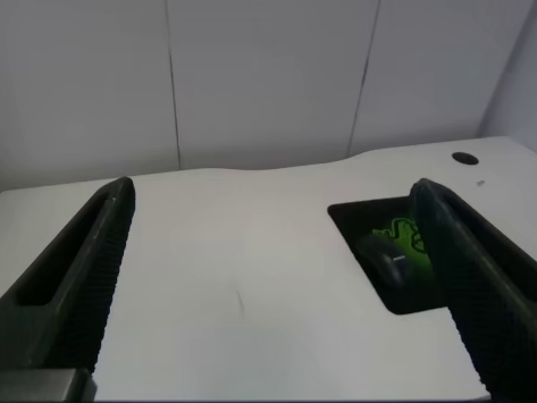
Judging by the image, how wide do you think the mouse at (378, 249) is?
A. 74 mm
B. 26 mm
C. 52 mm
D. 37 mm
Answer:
C
